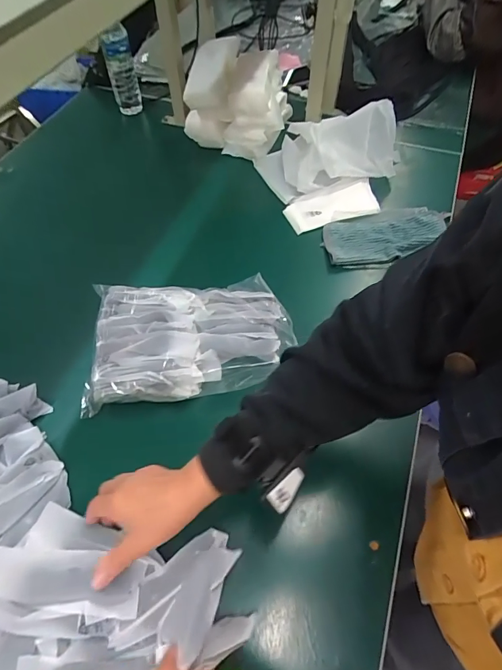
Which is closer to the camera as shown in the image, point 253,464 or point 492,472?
point 492,472

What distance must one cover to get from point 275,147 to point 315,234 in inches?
10.12

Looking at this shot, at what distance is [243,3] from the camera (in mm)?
1283

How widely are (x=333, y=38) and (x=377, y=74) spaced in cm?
31.3

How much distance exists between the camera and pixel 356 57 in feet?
3.958

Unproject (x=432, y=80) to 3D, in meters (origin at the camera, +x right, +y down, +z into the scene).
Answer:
(0.473, -0.662, 1.034)

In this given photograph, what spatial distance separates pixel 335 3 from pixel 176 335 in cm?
66.7

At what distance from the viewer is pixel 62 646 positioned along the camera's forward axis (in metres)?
0.399

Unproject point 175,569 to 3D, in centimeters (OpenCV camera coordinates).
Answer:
(-8.6, 26.6, 45.0)

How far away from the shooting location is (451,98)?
3.396 feet

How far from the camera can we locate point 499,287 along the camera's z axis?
227 millimetres

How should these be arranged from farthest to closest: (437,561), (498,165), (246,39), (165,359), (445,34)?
(498,165)
(246,39)
(445,34)
(165,359)
(437,561)

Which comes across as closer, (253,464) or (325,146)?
(253,464)

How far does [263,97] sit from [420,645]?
0.948m

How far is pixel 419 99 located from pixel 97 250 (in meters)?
0.921

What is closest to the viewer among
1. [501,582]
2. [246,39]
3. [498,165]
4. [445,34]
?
[501,582]

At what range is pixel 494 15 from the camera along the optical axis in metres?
0.988

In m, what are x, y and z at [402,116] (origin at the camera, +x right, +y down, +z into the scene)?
(0.364, -0.522, 0.952)

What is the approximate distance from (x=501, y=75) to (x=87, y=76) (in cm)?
110.6

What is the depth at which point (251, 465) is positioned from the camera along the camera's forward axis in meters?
0.387

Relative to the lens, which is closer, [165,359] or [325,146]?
[165,359]

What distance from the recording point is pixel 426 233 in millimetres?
748

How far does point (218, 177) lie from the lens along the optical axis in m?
0.914
